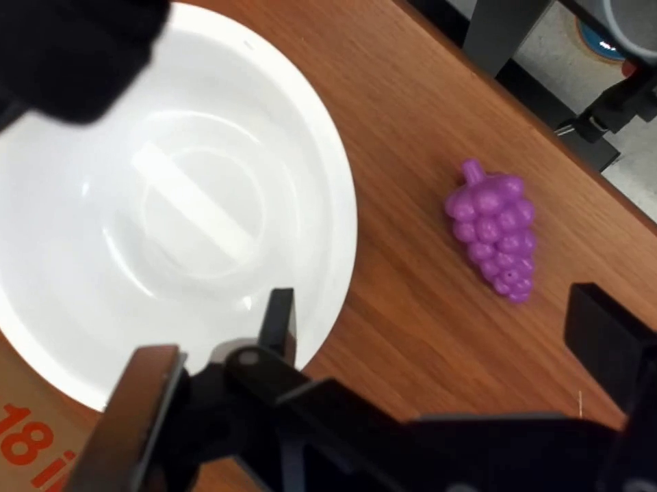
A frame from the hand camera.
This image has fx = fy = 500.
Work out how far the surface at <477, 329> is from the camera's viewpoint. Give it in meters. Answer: 0.300 m
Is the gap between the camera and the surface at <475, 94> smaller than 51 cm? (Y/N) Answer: Y
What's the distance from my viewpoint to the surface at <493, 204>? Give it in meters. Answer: 0.253 m
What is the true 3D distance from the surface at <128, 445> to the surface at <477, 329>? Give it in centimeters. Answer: 24.6 cm
